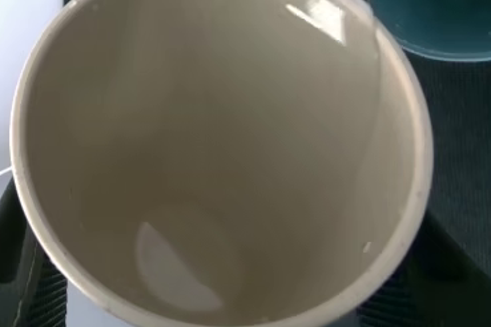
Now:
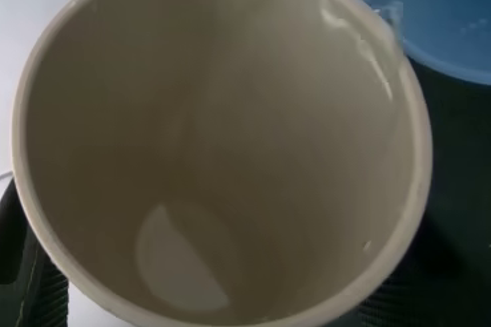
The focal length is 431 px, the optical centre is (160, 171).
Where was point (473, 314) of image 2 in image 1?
on the gripper
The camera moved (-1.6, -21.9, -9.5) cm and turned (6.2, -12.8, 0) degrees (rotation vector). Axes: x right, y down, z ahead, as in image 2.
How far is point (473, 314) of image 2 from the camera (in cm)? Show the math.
Same point in image 1: it moves with the camera, so can't triangulate
Depth ≈ 7.1 cm
